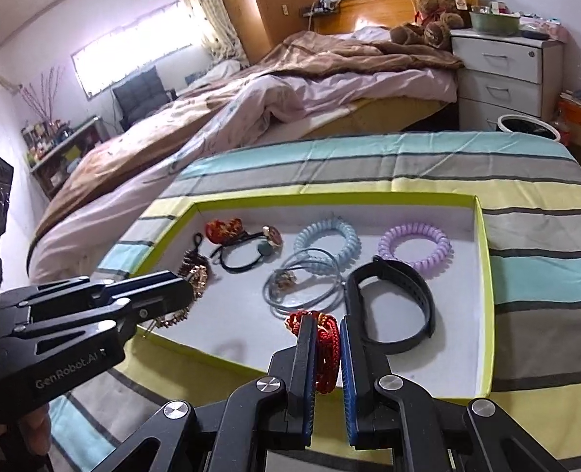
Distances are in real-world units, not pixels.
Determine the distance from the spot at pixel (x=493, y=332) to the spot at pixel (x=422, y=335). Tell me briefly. The distance is about 43 mm.
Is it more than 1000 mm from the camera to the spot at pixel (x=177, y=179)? no
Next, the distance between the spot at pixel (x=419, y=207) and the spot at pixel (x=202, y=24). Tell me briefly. Estimated: 3031 mm.
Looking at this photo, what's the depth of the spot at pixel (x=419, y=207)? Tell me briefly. Approximately 214 mm.
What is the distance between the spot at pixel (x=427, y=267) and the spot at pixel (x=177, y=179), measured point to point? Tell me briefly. Close to 432 mm.
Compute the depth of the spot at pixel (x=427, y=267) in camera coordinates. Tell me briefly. I'd estimate 187 mm.
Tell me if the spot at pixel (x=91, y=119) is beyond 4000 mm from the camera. no
